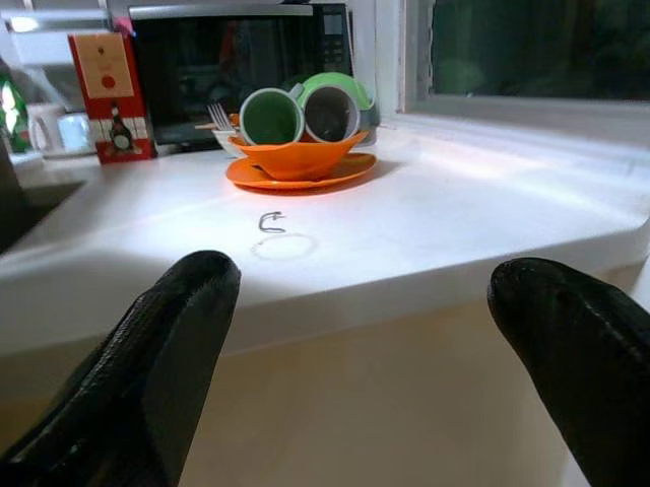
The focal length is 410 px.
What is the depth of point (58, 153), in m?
0.846
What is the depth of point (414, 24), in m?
0.730
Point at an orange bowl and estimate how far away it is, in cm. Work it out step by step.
Position in the image: (295, 161)
Edge pixels: (298, 142), (300, 180)
Apparent size = sqrt((300 - 298)**2 + (180 - 142)**2) = 38 px
Real size ~ 4.7 cm
Distance from the camera = focal length * real size / apparent size = 410 * 4.7 / 38 = 50.7 cm
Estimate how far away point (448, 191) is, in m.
0.466
